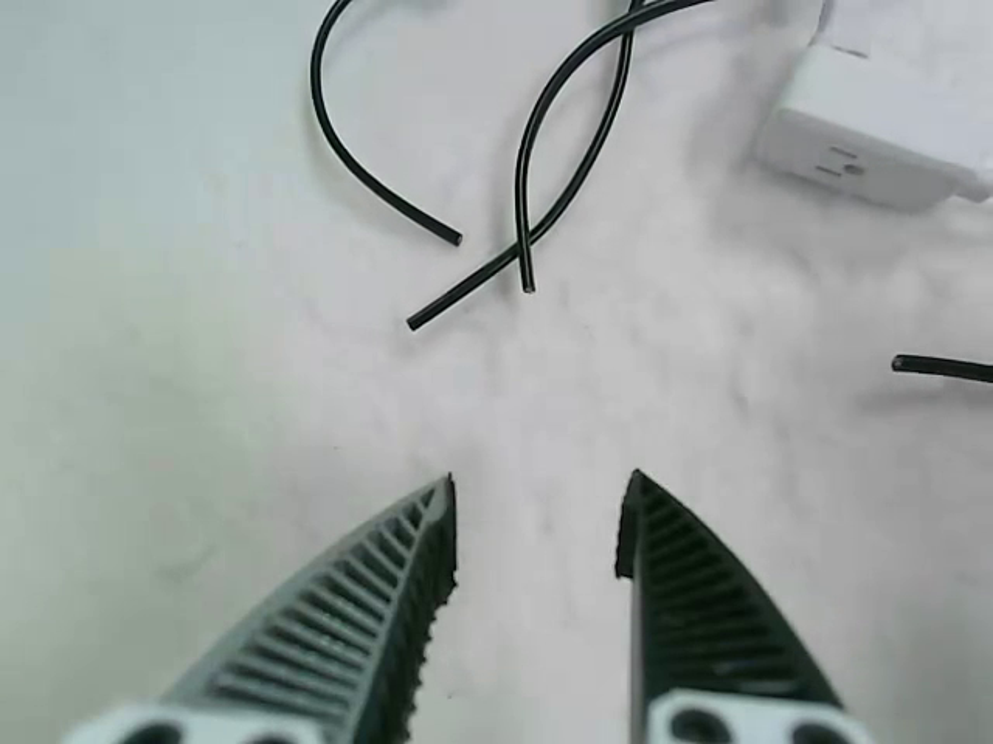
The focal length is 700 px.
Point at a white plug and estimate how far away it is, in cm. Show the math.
Pixel: (860, 127)
Endpoints: (864, 197), (907, 75)
Size in the image = √((907 − 864)² + (197 − 75)²) = 129 px
Physical size ≈ 3.1 cm
Depth = focal length × physical size ÷ size in the image = 700 × 3.1 ÷ 129 = 16.8 cm
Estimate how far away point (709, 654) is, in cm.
8.7
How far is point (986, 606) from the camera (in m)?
0.16
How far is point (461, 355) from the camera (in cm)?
20.2
